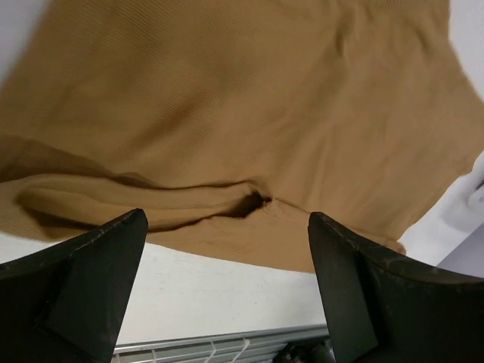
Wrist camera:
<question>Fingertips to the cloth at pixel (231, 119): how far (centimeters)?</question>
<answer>8.5</answer>
